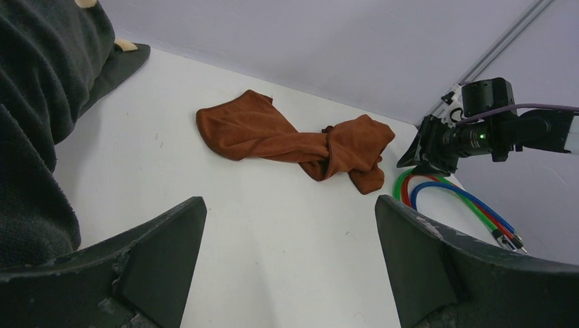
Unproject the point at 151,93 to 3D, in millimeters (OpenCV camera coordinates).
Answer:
(-223, -112, 458)

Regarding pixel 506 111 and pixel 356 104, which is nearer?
pixel 506 111

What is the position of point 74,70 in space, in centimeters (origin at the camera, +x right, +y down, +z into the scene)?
(-19.1, -8.2, 25.3)

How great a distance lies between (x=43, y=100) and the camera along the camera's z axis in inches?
8.04

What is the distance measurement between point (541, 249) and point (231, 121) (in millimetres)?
795

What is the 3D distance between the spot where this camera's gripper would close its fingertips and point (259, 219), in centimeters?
25.1

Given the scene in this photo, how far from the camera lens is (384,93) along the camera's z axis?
857 mm

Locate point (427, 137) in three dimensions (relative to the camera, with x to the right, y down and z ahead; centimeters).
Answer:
(26.2, -5.3, 57.7)

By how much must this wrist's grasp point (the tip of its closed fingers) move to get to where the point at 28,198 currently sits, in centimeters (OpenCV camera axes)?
(-14.3, 0.0, 1.0)

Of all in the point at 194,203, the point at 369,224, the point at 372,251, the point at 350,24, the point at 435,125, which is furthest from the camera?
the point at 350,24

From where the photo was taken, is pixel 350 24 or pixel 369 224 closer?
pixel 369 224

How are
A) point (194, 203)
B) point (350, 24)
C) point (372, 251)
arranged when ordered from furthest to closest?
point (350, 24) → point (372, 251) → point (194, 203)

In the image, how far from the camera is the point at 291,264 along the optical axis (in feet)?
1.202

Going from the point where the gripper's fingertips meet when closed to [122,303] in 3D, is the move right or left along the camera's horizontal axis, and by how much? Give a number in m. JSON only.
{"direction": "left", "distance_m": 0.043}

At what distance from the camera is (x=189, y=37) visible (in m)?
0.579

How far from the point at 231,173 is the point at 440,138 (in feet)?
1.310

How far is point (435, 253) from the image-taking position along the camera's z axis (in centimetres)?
8.7

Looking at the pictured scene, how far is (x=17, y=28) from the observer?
19.5cm

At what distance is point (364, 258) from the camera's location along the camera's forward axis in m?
0.433

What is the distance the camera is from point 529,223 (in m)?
0.740

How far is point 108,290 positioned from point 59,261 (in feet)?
0.058

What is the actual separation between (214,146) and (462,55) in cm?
77.5

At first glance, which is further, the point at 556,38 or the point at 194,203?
the point at 556,38

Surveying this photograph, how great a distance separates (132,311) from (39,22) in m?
0.244

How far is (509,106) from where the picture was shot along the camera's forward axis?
17.88 inches

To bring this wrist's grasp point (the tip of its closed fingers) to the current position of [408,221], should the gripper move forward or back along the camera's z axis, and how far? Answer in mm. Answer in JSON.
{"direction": "back", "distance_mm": 42}

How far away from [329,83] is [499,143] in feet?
1.391
